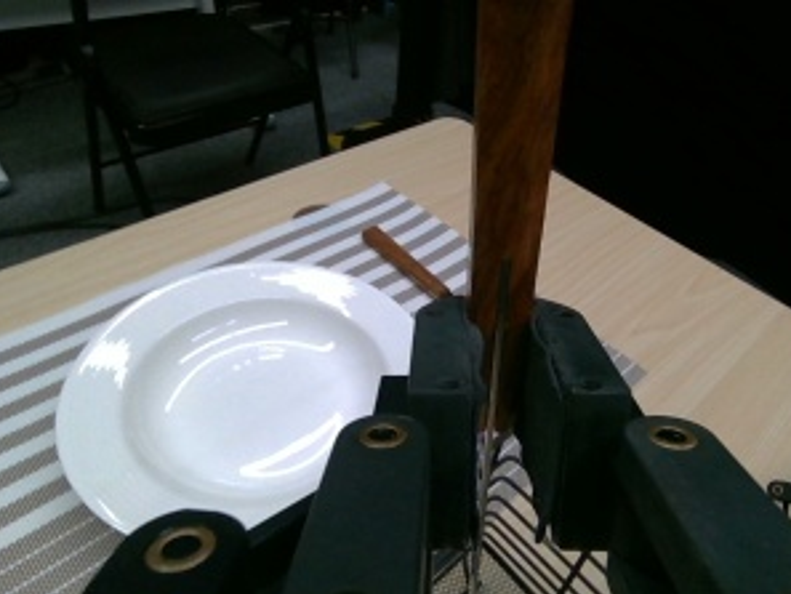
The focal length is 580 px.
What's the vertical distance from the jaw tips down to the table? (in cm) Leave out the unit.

22.2

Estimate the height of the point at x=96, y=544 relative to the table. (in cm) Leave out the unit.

0.0

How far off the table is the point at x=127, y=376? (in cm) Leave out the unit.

2.7

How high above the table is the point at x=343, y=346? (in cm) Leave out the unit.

1.6

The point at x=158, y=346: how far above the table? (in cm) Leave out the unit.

2.6

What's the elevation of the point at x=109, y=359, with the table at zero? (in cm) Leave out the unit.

3.2

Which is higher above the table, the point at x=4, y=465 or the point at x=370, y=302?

point at x=370, y=302

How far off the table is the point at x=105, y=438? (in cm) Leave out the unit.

2.9

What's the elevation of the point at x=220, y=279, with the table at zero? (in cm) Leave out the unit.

3.5

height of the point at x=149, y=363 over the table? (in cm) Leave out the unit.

2.3

